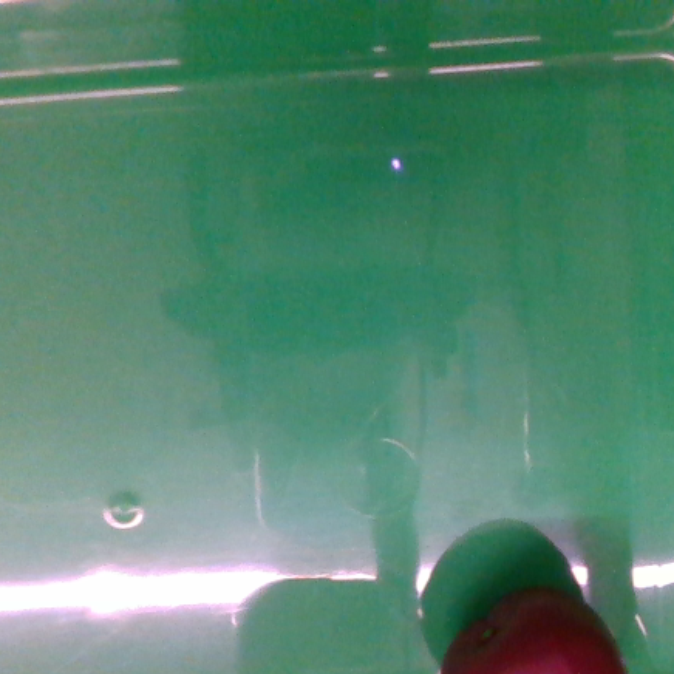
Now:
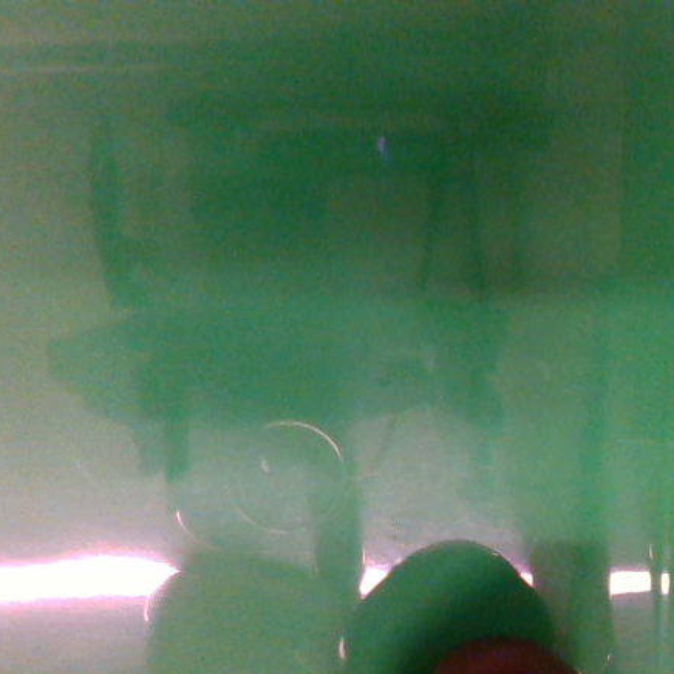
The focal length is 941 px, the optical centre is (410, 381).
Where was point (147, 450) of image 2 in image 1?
[281, 462]
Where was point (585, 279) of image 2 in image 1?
[588, 326]
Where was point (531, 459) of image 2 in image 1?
[555, 458]
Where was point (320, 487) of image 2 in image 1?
[403, 484]
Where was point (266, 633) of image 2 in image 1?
[368, 590]
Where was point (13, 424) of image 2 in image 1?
[190, 447]
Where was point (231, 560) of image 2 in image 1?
[341, 538]
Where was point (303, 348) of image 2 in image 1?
[387, 385]
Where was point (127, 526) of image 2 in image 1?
[269, 516]
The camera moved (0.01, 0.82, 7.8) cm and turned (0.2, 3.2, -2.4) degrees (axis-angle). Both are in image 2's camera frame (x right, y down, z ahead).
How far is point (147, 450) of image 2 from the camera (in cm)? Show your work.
In image 1: (281, 462)
Lens distortion: small
Corrected for the turn = (281, 462) rotated by (-0.2, -3.2, 2.4) degrees = (224, 459)
Parallax in x = 224 - 147 = 77 px
Pixels from centre = 224 - 410 = -186 px
Depth = (focal length * move right - pixels from centre * move ahead) / parallax = (941 * 0.01 - (-186) * 7.8) / 77 = (9.41 - (-1450.8)) / 77 = 1460.21 / 77 = 19.0 cm
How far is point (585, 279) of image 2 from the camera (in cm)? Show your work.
In image 1: (588, 326)
Lens distortion: small
Corrected for the turn = (588, 326) rotated by (-0.2, -3.2, 2.4) degrees = (536, 336)
Parallax in y = 336 - 279 = 57 px
Pixels from centre = 336 - 381 = -45 px
Depth = (focal length * move down - pixels from centre * move ahead) / parallax = (941 * 0.82 - (-45) * 7.8) / 57 = (771.62 - (-351)) / 57 = 1122.62 / 57 = 19.7 cm
